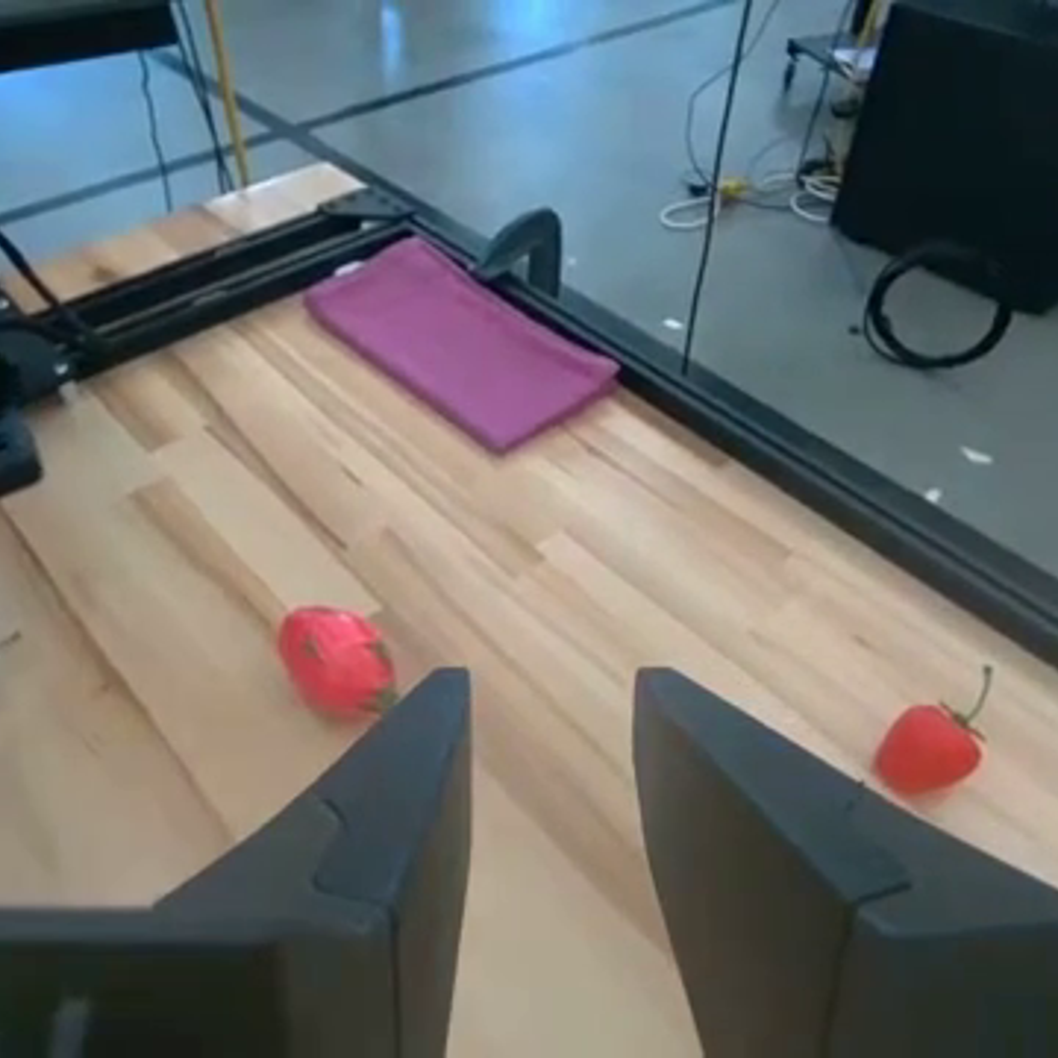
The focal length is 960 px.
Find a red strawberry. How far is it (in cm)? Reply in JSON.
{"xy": [930, 753], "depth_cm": 44.6}
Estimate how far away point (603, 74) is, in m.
3.311
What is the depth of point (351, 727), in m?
0.480
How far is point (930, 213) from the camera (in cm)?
236.3
